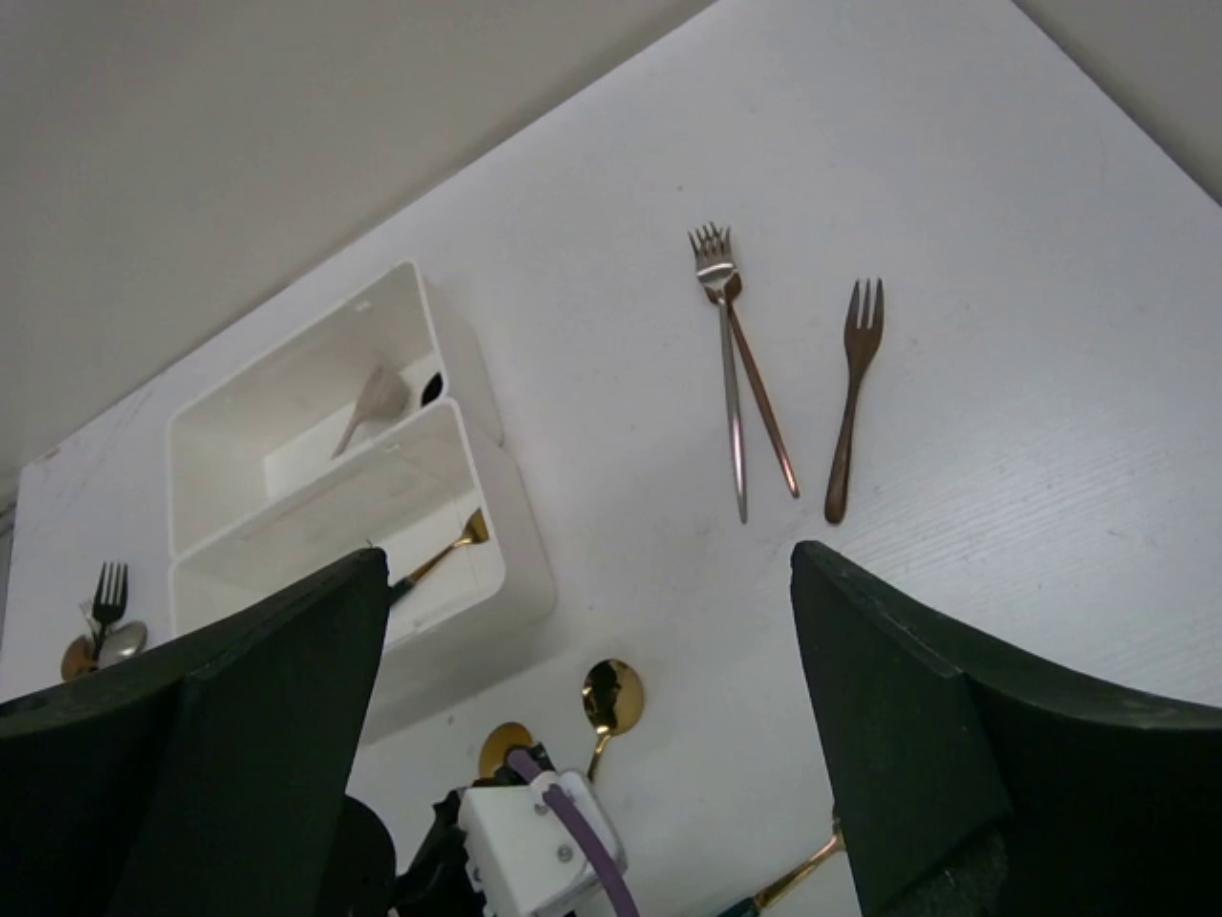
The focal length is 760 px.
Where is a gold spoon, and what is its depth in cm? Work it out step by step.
Pixel: (613, 692)
Opposite edges: (591, 720), (641, 717)
Span in pixels = sqrt((641 - 591)^2 + (720 - 717)^2) = 50 px
Actual span: about 3.3 cm
Distance = focal length * actual span / span in pixels = 760 * 3.3 / 50 = 50.2 cm
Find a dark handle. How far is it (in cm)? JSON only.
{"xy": [837, 486], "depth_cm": 45.6}
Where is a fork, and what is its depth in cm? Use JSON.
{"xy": [863, 323], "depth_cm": 48.9}
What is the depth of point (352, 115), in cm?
65.1
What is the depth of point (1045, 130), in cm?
48.4
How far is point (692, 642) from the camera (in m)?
0.468
